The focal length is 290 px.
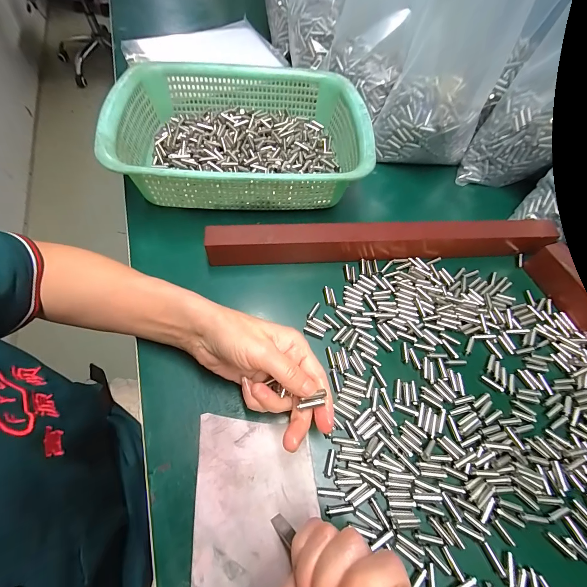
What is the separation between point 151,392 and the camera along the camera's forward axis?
257mm

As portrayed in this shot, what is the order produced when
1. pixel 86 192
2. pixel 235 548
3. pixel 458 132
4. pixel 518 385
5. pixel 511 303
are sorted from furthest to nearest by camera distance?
pixel 86 192 > pixel 458 132 > pixel 511 303 > pixel 518 385 > pixel 235 548

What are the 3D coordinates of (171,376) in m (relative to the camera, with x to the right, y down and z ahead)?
(-0.111, 0.075, 0.265)

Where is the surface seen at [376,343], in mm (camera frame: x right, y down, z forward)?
(83, 50, 290)

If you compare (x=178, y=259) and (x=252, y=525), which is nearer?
(x=252, y=525)

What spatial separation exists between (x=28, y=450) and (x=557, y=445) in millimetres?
385

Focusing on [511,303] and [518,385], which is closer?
[518,385]

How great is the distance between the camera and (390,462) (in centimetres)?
23.8

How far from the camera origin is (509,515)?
22.5 cm

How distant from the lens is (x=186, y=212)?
1.166 feet

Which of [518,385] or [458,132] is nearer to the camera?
[518,385]

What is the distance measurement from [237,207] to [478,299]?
29.6cm

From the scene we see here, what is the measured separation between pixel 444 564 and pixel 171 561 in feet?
0.634

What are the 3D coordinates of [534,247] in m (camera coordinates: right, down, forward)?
(0.284, -0.054, 0.344)

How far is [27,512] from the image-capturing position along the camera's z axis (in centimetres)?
14.5

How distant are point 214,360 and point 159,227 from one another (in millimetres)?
201

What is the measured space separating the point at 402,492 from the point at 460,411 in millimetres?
88

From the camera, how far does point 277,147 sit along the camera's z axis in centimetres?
39.7

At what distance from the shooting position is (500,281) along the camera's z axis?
0.335m

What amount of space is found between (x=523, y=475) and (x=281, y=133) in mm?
454

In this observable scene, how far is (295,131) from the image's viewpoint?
16.09 inches

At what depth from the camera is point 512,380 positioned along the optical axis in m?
0.279

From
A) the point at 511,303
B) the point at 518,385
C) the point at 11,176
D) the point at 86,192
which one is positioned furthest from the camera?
the point at 86,192
